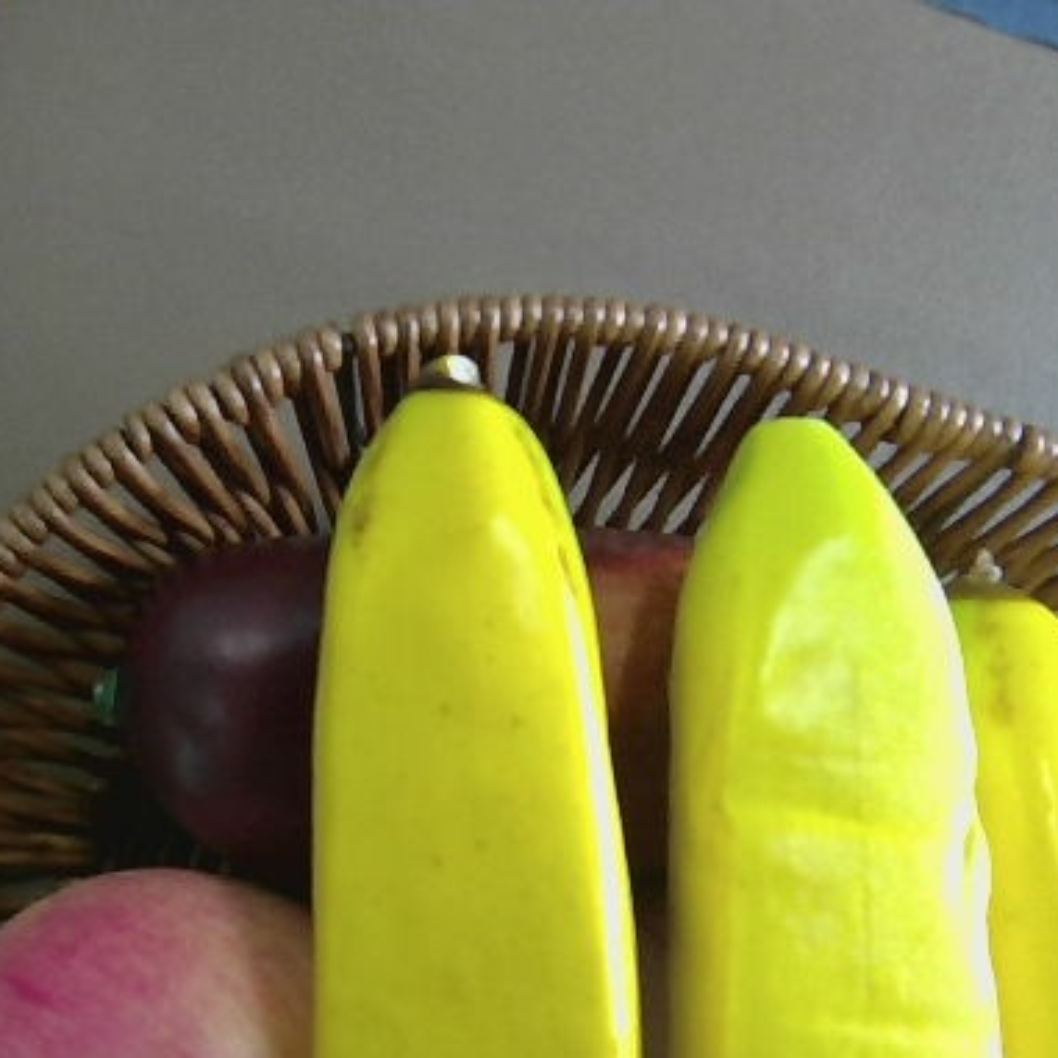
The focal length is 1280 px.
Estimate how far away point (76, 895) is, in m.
0.188
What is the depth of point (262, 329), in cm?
23.1
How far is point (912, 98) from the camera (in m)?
0.239
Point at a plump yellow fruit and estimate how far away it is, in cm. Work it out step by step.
Location: (831, 1039)
Edge pixels: (672, 874), (985, 880)
Size in pixels = √((985 - 672)² + (880 - 874)²) = 313 px
Actual size ≈ 3.4 cm
Depth = focal length · actual size / size in pixels = 1280 · 3.4 / 313 = 13.9 cm
